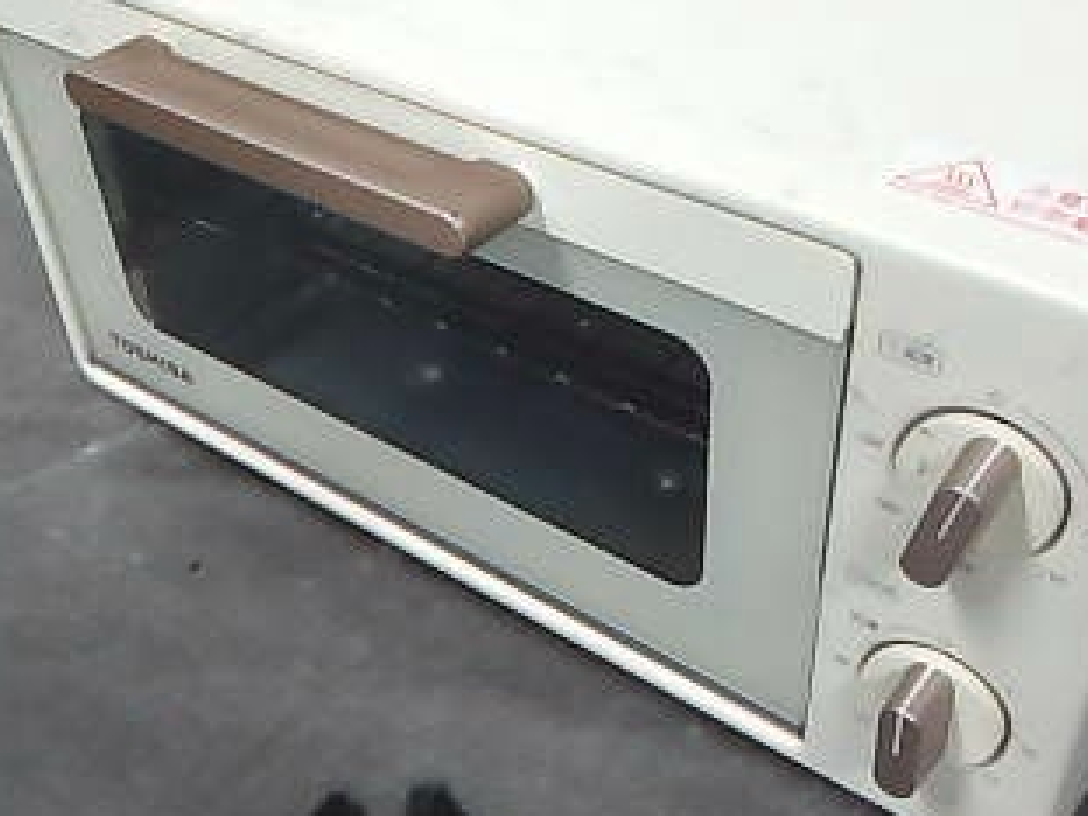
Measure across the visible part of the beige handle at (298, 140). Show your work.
Physical span ~ 2.4 cm
Endpoints: (280, 191), (311, 105)
Span in pixels = sqrt((311 - 280)**2 + (191 - 105)**2) = 91 px
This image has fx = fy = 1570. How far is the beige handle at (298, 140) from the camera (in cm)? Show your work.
Distance = focal length * physical span / span in pixels = 1570 * 2.4 / 91 = 41.4 cm
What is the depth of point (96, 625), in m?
0.530
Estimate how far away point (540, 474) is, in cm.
44.3
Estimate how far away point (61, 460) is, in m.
0.590
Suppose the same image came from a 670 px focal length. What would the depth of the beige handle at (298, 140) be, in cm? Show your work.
Distance = focal length * physical span / span in pixels = 670 * 2.4 / 91 = 17.7 cm
